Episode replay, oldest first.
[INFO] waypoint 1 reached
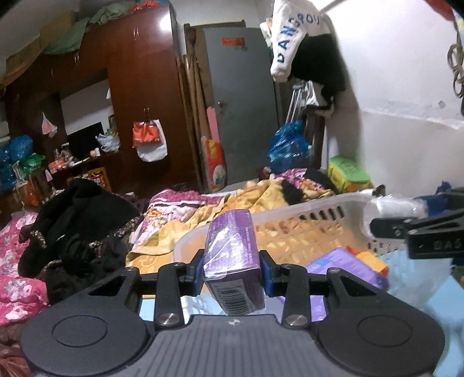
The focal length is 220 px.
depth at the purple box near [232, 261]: 13.1 centimetres
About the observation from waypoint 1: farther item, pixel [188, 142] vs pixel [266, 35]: Pixel [188, 142]
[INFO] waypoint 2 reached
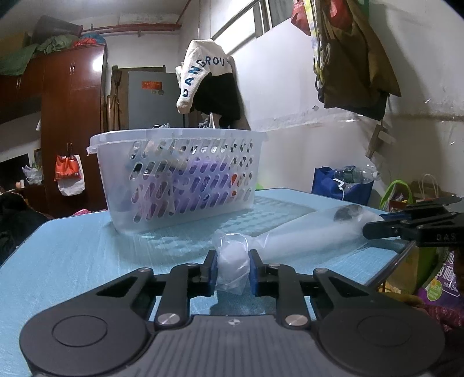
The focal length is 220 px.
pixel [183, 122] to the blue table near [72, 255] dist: 274.1 centimetres
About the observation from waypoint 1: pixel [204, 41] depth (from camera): 192.8 centimetres
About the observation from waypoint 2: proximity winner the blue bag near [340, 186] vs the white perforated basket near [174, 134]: The white perforated basket
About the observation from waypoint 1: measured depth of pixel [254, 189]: 113.9 centimetres
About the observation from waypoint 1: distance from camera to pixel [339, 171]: 104.8 centimetres
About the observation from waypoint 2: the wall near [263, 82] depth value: 116.1 centimetres
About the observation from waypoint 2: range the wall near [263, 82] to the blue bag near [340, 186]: 84.3 centimetres
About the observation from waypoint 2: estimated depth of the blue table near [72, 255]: 19.1 centimetres
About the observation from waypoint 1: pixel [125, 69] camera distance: 168.4 centimetres
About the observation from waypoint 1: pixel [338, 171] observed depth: 105.5 centimetres
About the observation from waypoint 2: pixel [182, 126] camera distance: 264.1 centimetres
